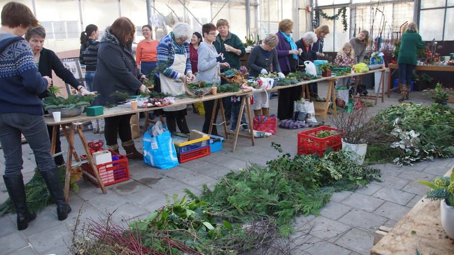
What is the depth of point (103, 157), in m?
4.133
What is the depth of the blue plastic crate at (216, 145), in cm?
537.9
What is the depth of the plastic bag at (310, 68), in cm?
709.0
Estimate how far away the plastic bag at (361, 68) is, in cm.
792.2
